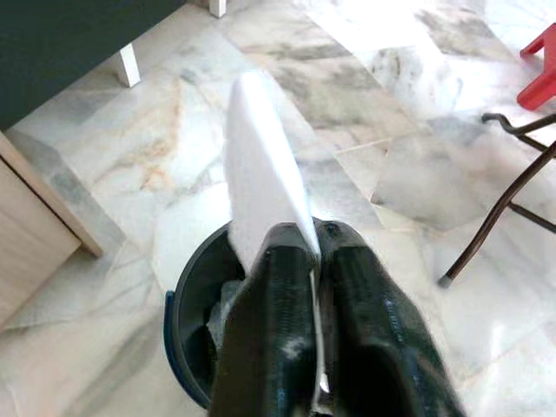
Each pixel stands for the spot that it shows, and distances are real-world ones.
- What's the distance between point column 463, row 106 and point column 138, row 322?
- 1109 millimeters
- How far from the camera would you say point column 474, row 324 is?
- 805 millimeters
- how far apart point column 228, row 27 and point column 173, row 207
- 620 millimeters
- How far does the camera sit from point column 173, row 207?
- 795 millimeters
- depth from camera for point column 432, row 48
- 1220 millimeters
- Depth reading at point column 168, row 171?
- 829 millimeters
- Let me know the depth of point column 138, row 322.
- 682 millimeters
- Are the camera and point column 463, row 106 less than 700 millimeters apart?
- Nope
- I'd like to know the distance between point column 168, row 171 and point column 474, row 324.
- 791 millimeters
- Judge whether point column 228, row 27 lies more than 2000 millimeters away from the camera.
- Nope
